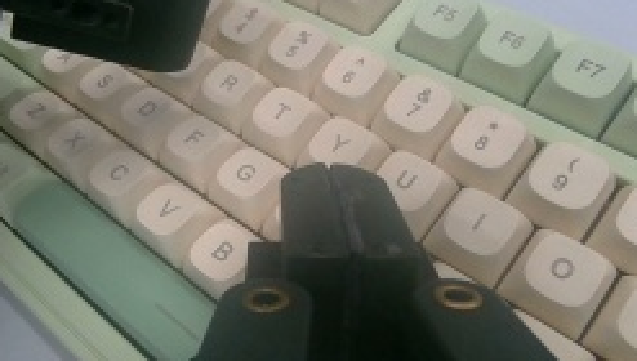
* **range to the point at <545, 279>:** 11.4 centimeters.
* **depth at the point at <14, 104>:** 15.9 centimeters.
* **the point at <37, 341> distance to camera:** 14.7 centimeters.
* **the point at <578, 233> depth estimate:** 12.1 centimeters.
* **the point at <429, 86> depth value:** 13.9 centimeters.
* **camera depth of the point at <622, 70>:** 13.1 centimeters.
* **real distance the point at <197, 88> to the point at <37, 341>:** 8.3 centimeters.
